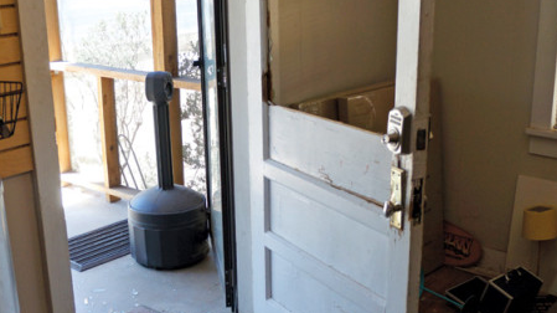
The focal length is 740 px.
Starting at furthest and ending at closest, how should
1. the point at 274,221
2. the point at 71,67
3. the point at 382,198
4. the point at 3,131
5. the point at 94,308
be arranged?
the point at 71,67 > the point at 94,308 > the point at 274,221 > the point at 382,198 > the point at 3,131

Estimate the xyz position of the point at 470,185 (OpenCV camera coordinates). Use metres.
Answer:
(0.92, 0.14, 3.58)

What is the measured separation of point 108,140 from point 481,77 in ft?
7.63

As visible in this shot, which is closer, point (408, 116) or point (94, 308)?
point (408, 116)

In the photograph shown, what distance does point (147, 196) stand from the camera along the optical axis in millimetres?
3701

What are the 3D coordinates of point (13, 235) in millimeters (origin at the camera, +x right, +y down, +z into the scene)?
(-770, 228, 2127)

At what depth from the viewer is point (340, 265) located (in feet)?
8.20

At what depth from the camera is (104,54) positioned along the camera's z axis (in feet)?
15.4

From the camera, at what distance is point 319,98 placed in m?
2.77

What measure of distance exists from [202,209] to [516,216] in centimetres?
150

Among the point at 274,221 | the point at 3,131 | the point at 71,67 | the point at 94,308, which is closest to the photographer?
the point at 3,131

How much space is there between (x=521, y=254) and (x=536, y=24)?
103cm

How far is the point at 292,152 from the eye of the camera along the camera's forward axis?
2.63m

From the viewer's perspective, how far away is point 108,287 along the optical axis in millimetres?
3552

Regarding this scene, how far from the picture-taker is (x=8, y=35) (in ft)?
6.61

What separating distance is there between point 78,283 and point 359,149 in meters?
1.90

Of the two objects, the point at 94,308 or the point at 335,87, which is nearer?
the point at 335,87

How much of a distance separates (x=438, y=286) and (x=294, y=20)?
5.01ft

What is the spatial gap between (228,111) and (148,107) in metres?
1.82

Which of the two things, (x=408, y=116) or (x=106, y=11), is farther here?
(x=106, y=11)

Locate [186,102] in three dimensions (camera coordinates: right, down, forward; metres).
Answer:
(-0.53, -0.31, 4.28)

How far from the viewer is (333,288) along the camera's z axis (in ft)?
8.40

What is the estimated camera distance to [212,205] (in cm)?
354
